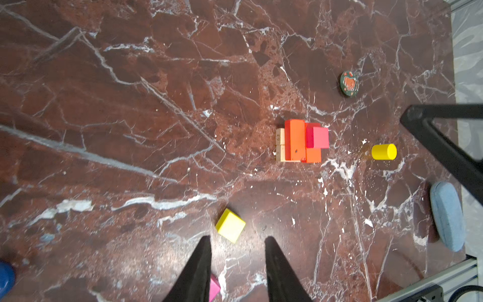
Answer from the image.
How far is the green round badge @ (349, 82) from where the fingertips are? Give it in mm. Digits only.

373

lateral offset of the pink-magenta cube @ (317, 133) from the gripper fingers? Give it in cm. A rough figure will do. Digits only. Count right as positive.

+12

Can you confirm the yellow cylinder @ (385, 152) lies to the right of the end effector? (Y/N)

Y

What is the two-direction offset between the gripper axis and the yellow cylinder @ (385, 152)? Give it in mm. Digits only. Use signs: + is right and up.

[+295, -68]

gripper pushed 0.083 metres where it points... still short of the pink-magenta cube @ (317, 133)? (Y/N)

Y

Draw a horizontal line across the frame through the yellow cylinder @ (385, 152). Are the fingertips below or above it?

below

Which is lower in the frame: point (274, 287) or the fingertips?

point (274, 287)

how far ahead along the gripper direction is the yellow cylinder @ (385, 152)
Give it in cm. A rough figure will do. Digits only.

24

